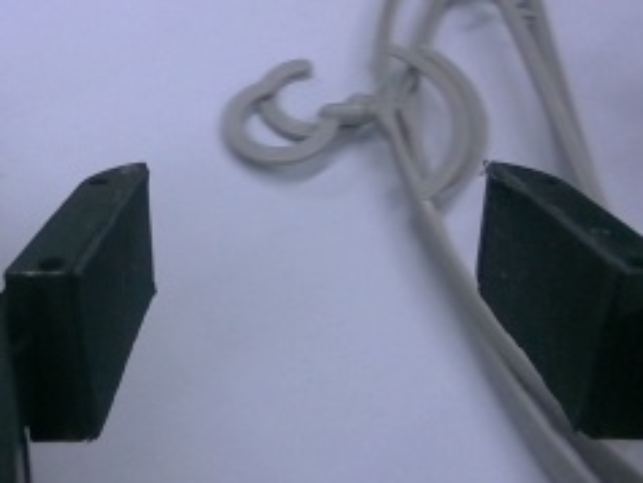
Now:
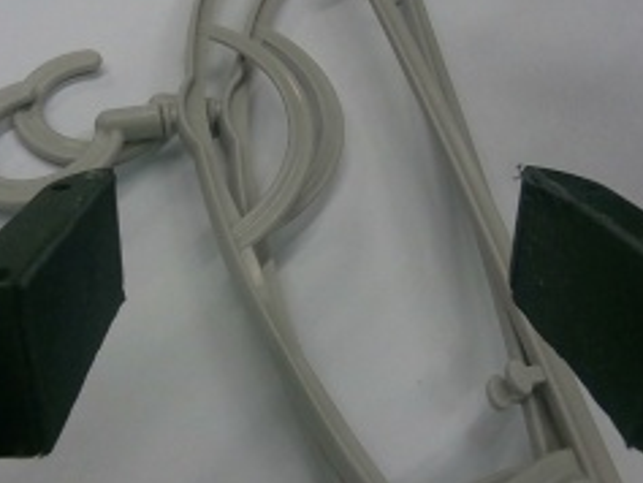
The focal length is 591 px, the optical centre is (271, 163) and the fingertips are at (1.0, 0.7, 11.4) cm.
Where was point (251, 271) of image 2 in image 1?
[430, 215]
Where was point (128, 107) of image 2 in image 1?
[340, 102]
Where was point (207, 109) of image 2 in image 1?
[392, 105]
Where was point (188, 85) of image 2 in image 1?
[382, 87]
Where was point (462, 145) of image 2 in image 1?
[578, 143]
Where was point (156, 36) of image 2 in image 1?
[347, 49]
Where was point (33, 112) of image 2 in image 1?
[271, 102]
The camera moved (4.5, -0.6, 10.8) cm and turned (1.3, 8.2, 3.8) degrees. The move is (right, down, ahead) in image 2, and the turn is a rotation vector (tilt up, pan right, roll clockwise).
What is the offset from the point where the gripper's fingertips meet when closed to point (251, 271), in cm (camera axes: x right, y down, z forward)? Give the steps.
Same point in image 1: (430, 215)
Lens distortion: small
Without the rotation = (430, 215) rotated by (-1.3, -8.2, -3.8) degrees = (346, 219)
Parallax in x = 346 - 251 = 95 px
Pixels from centre = 346 - 271 = 75 px
Depth = (focal length * move right - pixels from centre * move ahead) / parallax = (591 * 4.5 - 75 * 10.8) / 95 = (2659.5 - 810) / 95 = 1849.5 / 95 = 19.5 cm
Right of the camera = (x - centre x) * depth / focal length = (251 - 271) * 19.5 / 591 = -0.7 cm
Down from the camera = (y - centre y) * depth / focal length = (271 - 163) * 19.5 / 591 = 3.6 cm
Offset = (right, down, depth) - fingertips = (-0.7, 3.6, 19.5) - (1.0, 0.7, 11.4) = (-1.7, 2.9, 8.1) cm
If I closed now, would that point be between the fingertips? no
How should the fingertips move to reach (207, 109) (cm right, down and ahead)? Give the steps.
Same point in image 1: (392, 105)
Lens distortion: small
Without the rotation = (392, 105) rotated by (-1.3, -8.2, -3.8) degrees = (302, 114)
Parallax in x = 302 - 207 = 95 px
Pixels from centre = 302 - 271 = 31 px
Depth = (focal length * move right - pixels from centre * move ahead) / parallax = (591 * 4.5 - 31 * 10.8) / 95 = (2659.5 - 334.8) / 95 = 2324.7 / 95 = 24.5 cm
Right of the camera = (x - centre x) * depth / focal length = (207 - 271) * 24.5 / 591 = -2.7 cm
Down from the camera = (y - centre y) * depth / focal length = (109 - 163) * 24.5 / 591 = -2.2 cm
Offset = (right, down, depth) - fingertips = (-2.7, -2.2, 24.5) - (1.0, 0.7, 11.4) = (-3.7, -2.9, 13.1) cm
If I closed now, would that point be between the fingertips? no
